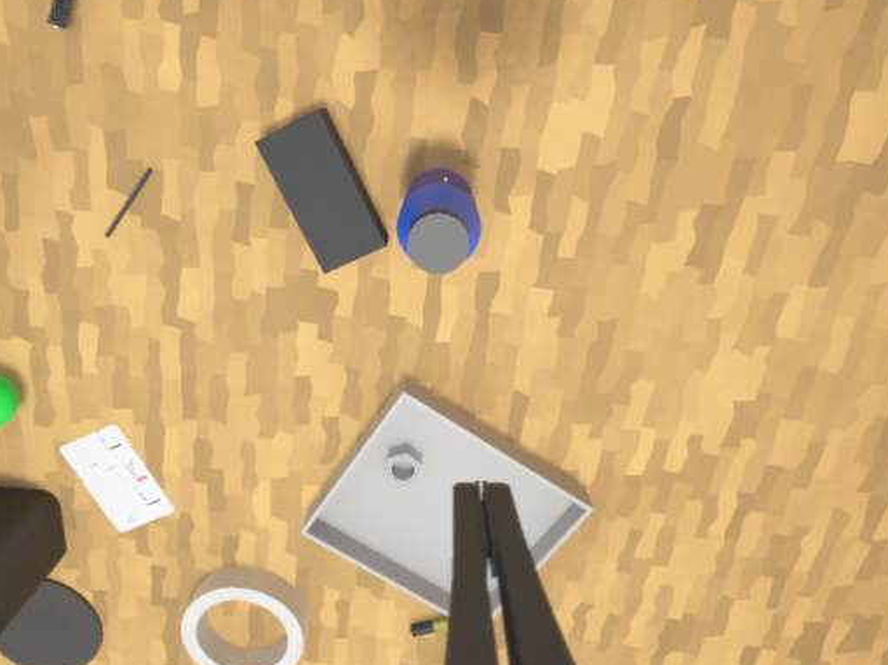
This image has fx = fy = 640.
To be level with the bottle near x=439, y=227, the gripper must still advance 193 millimeters.
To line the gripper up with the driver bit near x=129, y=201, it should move 209 millimeters left and 8 millimeters up.
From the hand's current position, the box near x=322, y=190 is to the left.
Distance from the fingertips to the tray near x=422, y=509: 387 millimeters.
